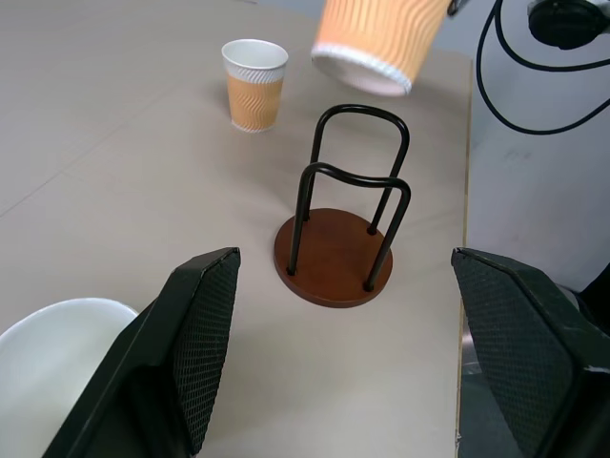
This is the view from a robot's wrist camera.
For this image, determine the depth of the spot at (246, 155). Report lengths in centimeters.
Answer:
39.2
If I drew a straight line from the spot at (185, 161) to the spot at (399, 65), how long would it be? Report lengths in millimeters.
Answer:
247
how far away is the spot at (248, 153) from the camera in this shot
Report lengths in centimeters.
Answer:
39.5
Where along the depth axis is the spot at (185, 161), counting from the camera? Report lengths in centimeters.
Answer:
37.4
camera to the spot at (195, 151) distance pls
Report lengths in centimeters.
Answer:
38.8
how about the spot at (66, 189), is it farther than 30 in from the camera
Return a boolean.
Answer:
False
